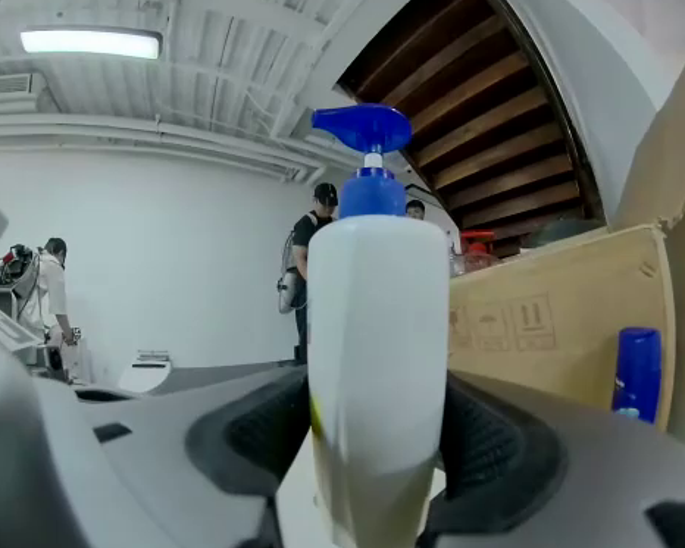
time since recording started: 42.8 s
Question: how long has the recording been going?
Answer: it's been going for 42.8 s.

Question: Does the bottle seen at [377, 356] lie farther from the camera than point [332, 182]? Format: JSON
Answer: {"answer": false}

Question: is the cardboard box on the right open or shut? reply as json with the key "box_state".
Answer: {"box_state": "open"}

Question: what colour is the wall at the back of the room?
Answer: the back wall is white.

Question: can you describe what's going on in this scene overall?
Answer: a gripper is holding a white pump bottle up close, with a cardboard box off to the right. behind it is a bright room with pipes along the ceiling, the underside of a wooden staircase, and a few people standing around in the background.

